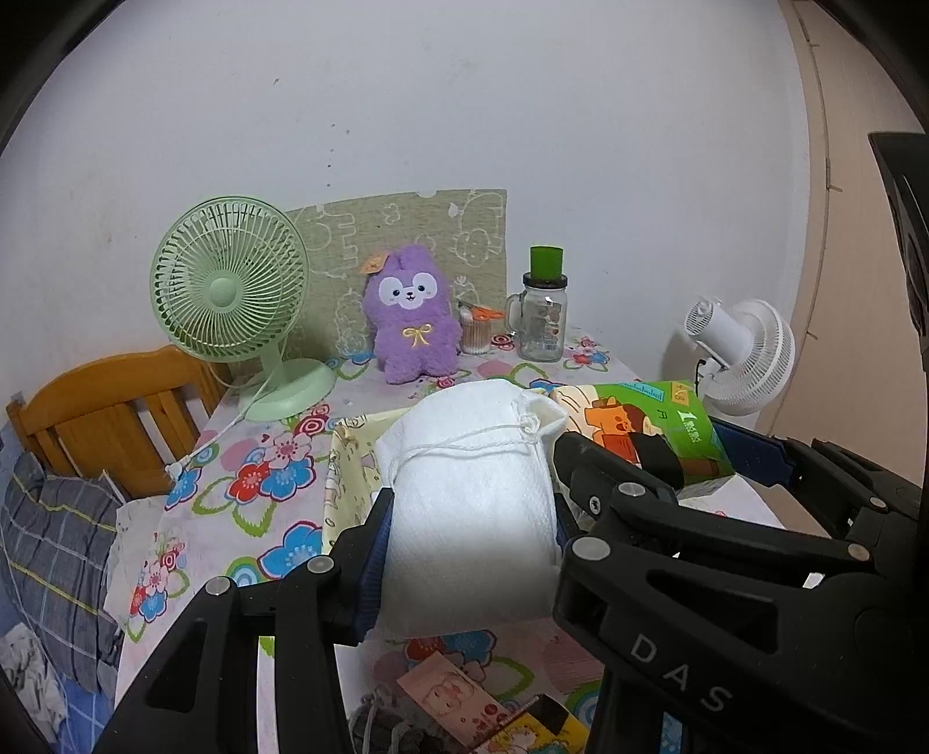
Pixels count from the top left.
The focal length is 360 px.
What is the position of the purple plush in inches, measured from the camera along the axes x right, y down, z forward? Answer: (-3.0, -4.2, 20.4)
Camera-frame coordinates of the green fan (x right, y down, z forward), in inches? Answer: (-10.6, -6.1, 12.5)
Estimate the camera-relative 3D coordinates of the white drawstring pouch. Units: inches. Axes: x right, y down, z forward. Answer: (0.0, 1.5, 3.6)
